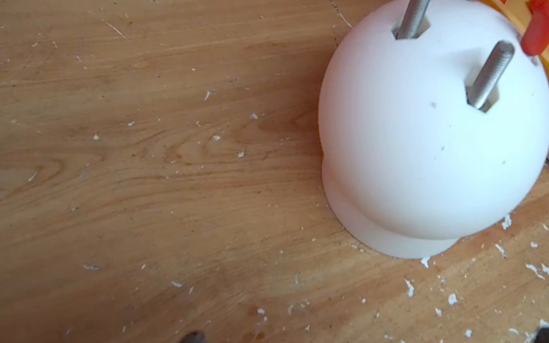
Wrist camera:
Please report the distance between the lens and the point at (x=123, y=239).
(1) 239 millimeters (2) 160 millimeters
(1) 239 millimeters

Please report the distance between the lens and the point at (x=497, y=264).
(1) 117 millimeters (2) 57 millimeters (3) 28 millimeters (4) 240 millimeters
(4) 240 millimeters

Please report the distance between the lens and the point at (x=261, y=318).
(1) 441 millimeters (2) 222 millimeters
(2) 222 millimeters

